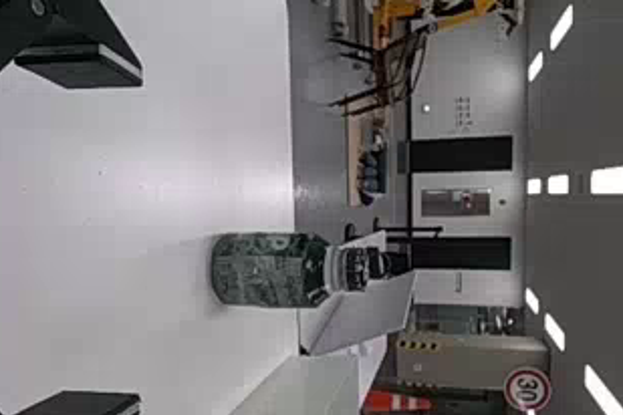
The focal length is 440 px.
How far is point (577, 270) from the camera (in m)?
5.666
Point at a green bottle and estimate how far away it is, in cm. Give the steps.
Location: (275, 268)
Edge pixels: (212, 270), (367, 270)
Size in pixels = 367 - 212 = 155 px
Actual size ≈ 13.3 cm
Distance from the camera = focal length · actual size / size in pixels = 440 · 13.3 / 155 = 37.8 cm
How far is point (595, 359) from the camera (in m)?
4.988
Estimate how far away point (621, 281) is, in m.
4.320
